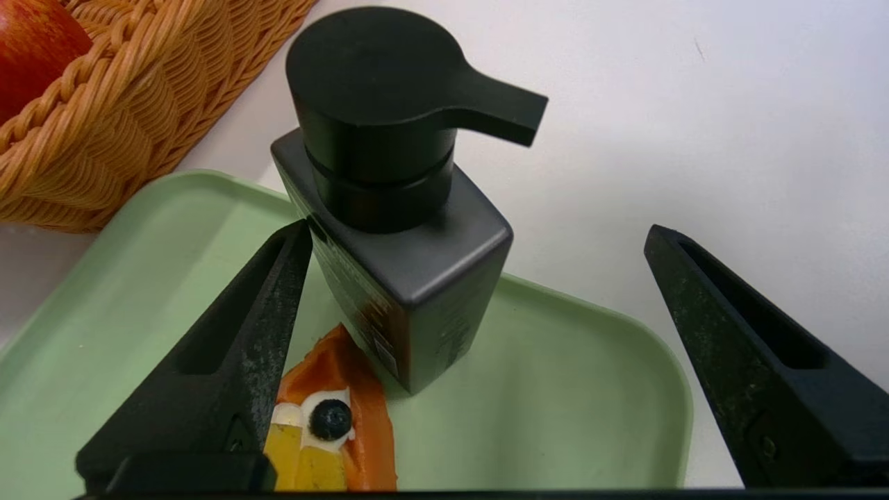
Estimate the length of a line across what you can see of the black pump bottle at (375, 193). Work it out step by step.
True size ≈ 5.6 cm
Edges: (277, 169), (509, 226)
Size in the image = sqrt((509 - 277)^2 + (226 - 169)^2) = 239 px
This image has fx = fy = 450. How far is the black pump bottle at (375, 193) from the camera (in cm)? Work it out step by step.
Depth = focal length * true size / size in the image = 450 * 5.6 / 239 = 10.5 cm
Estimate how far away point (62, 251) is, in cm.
22.0
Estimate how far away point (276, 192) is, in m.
0.22
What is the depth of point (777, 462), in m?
0.07
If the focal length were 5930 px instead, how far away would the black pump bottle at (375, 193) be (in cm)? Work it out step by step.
Depth = focal length * true size / size in the image = 5930 * 5.6 / 239 = 138.9 cm
